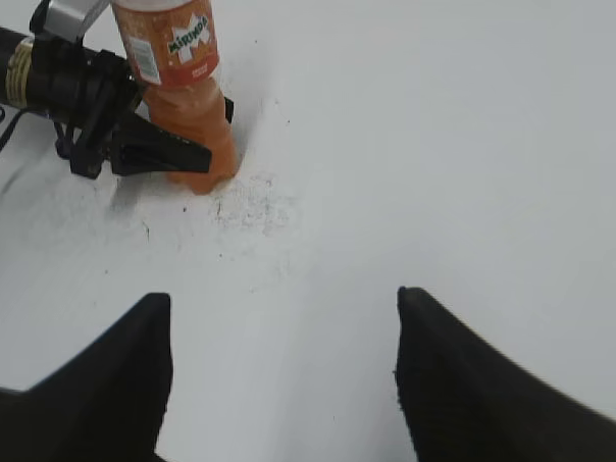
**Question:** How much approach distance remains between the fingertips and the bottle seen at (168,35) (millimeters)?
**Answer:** 214 mm.

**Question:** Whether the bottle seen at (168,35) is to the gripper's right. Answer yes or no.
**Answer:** No.

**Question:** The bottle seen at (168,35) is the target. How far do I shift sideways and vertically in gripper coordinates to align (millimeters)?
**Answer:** Left 65 mm / up 53 mm.

